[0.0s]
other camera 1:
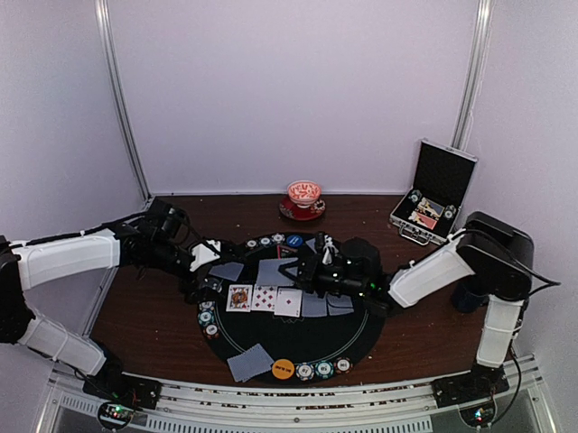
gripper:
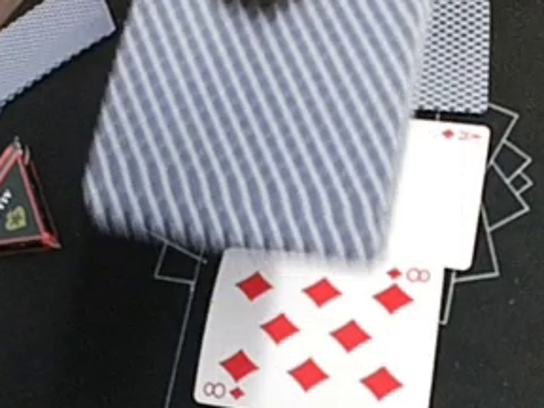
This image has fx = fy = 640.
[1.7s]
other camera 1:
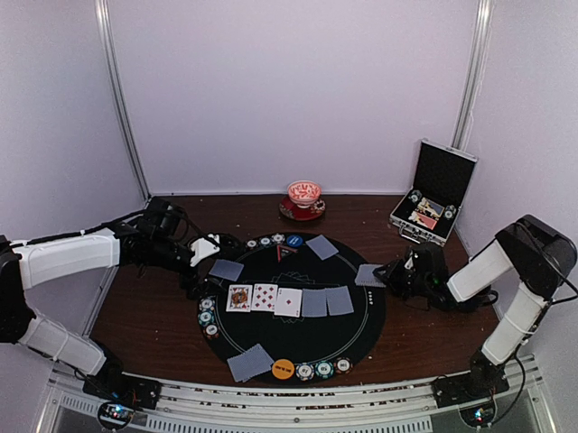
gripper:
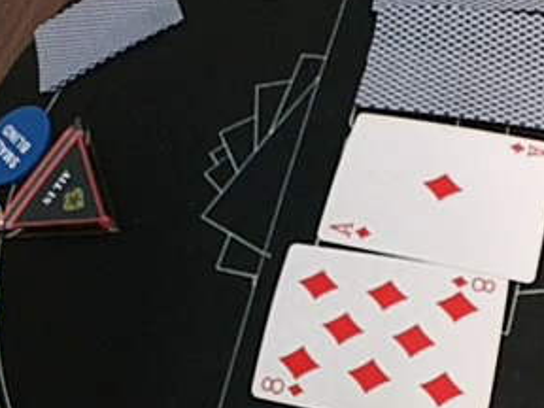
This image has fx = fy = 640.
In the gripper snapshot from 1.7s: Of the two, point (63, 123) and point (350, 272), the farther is point (63, 123).
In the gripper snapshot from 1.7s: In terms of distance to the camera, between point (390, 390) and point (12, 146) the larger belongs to point (12, 146).
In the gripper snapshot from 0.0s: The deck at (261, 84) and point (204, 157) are 0.019 metres apart.
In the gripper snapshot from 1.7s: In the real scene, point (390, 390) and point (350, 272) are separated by 0.047 metres, point to point.
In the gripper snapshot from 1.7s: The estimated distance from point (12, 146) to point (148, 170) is 0.090 metres.
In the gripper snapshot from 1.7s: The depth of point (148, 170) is 0.289 metres.
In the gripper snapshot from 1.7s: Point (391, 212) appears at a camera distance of 0.243 metres.
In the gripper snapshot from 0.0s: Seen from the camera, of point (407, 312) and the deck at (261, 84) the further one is point (407, 312).
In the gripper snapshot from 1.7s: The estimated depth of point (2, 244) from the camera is 0.297 metres.
